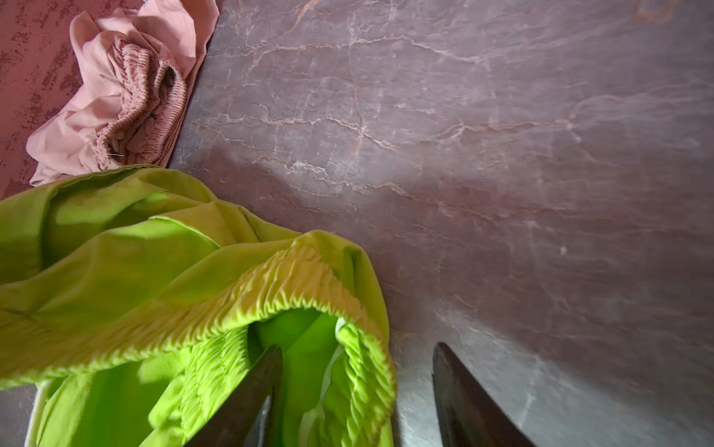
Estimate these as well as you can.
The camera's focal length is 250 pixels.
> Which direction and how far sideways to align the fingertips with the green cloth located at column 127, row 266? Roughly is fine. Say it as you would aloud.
left fourteen centimetres
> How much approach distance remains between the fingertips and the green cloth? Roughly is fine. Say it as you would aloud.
seven centimetres
